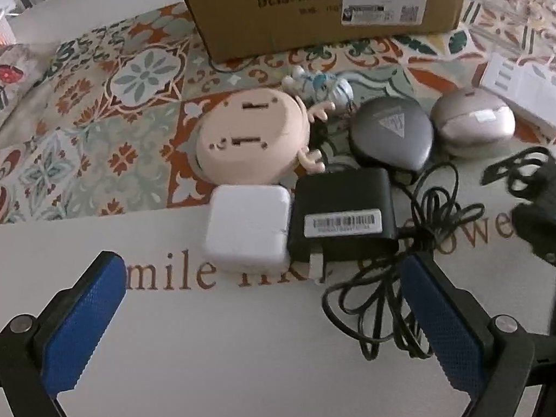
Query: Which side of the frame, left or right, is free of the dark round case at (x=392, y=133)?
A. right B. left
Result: B
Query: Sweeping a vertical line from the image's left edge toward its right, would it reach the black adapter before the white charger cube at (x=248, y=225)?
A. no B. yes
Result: A
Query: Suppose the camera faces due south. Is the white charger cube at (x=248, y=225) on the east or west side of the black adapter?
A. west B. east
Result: B
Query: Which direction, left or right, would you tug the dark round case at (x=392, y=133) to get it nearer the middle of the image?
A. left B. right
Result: A
